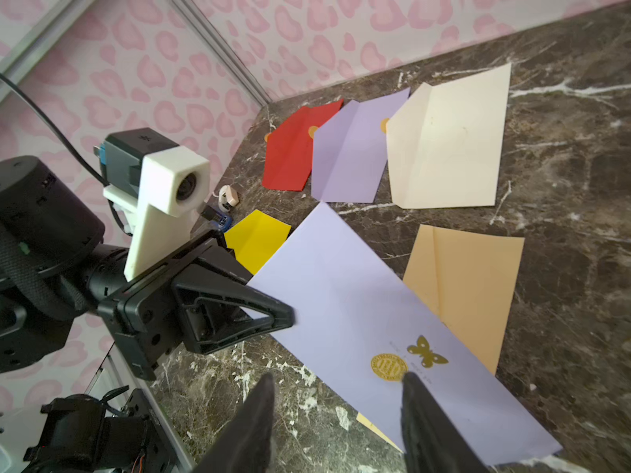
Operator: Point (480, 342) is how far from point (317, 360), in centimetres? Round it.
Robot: Close to 16 cm.
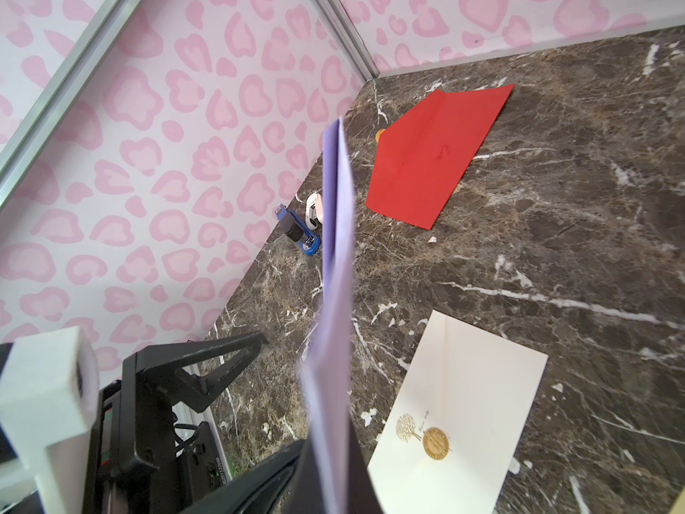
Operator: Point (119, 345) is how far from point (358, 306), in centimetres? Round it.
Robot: Close to 53 cm.
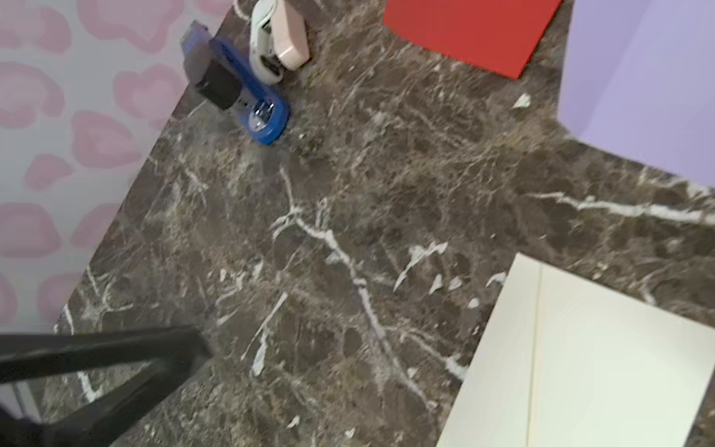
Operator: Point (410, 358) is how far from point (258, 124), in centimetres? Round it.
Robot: Close to 23 cm.
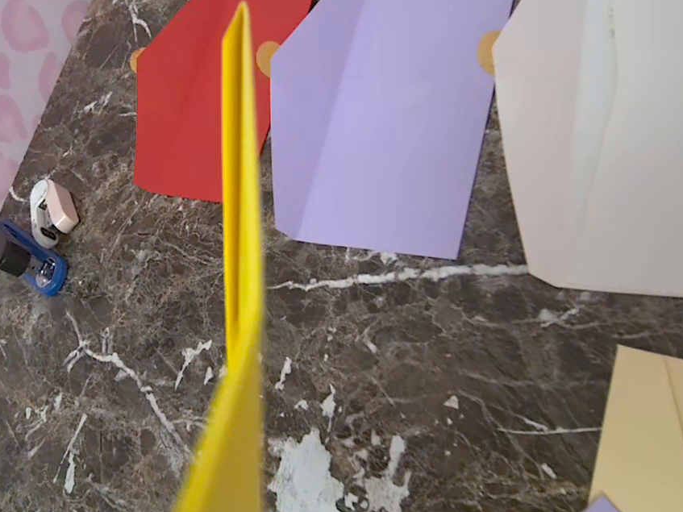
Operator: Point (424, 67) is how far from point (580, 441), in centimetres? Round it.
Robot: Close to 23 cm.
